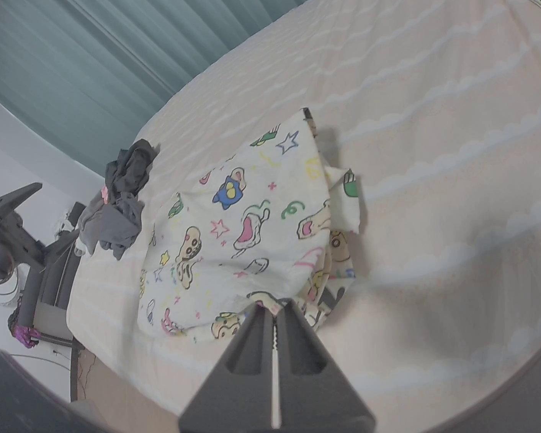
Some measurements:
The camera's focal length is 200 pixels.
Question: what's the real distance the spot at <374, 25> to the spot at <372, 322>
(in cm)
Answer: 44.5 cm

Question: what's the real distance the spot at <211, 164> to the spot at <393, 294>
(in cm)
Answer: 33.9 cm

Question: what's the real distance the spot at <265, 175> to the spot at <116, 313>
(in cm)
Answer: 44.4 cm

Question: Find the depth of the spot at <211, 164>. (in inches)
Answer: 14.0 in

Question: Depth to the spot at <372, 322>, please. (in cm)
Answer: 12.6 cm

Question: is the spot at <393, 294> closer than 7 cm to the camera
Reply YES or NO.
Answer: NO

